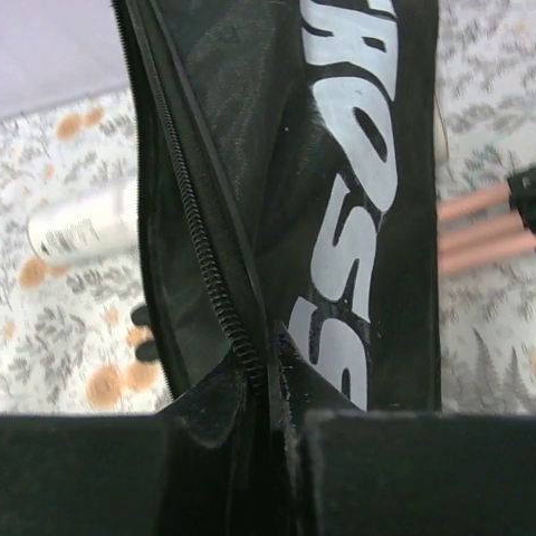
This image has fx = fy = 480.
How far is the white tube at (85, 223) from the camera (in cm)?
45.0
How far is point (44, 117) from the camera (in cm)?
65.0
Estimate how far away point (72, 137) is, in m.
0.609
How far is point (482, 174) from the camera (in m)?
0.385
